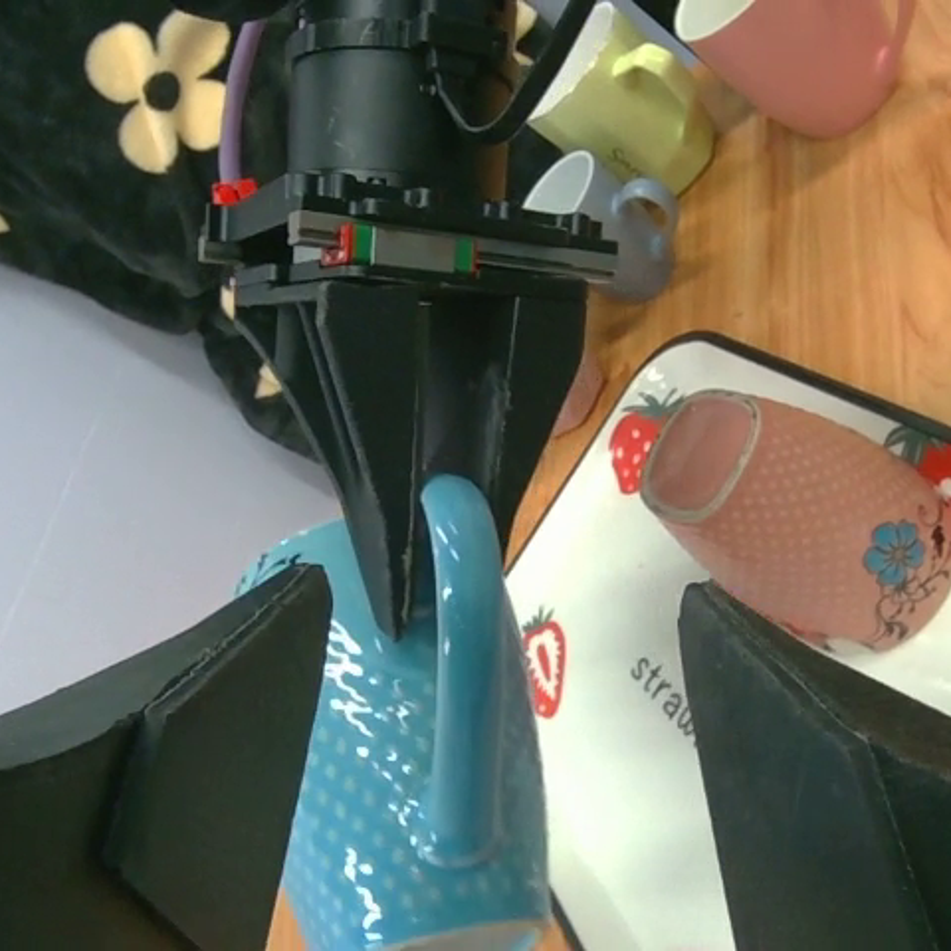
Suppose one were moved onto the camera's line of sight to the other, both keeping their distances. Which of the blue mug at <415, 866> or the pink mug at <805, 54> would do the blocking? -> the blue mug
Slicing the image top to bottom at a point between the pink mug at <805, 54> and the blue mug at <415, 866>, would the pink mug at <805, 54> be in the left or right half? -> right
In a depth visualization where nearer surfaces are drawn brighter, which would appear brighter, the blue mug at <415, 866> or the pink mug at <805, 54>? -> the blue mug
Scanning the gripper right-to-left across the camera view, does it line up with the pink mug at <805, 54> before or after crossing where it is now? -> before
